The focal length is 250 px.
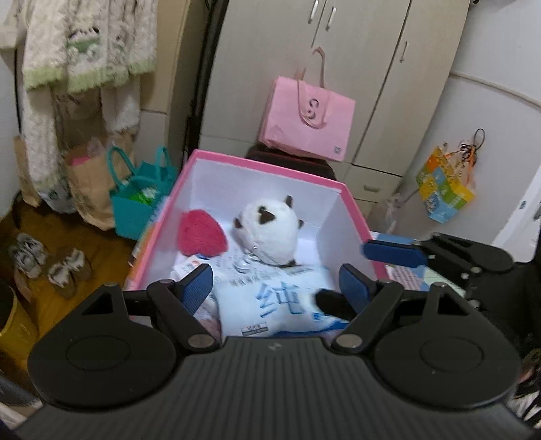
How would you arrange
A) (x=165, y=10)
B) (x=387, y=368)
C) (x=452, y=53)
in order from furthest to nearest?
(x=452, y=53)
(x=165, y=10)
(x=387, y=368)

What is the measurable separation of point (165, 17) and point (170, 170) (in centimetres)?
65.0

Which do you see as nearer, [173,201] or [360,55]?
[173,201]

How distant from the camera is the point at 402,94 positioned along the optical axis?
36.86 inches

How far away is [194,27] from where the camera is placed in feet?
2.79

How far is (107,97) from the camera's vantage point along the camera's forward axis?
77.2cm

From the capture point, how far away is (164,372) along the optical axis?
0.153 ft

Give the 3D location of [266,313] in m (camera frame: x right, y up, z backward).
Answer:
(-0.006, -0.091, -0.208)

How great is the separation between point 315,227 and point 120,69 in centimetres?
82.4

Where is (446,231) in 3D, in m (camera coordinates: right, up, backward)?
(0.721, -0.091, -0.869)

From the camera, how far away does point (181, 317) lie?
7.2cm

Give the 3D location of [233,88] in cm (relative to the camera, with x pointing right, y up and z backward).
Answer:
(-15.1, 45.3, -86.4)

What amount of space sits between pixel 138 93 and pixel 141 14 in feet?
1.20

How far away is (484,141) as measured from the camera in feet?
2.33

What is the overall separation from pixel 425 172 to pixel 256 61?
828mm

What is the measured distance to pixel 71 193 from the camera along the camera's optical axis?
0.76 m

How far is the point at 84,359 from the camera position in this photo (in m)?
0.04

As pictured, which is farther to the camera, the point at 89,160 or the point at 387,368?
the point at 89,160

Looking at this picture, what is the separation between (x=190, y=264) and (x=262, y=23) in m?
0.86

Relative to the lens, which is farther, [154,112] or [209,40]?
[154,112]

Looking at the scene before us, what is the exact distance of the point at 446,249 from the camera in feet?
0.56

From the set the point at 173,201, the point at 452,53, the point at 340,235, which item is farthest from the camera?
the point at 452,53

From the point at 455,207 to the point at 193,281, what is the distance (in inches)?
39.79
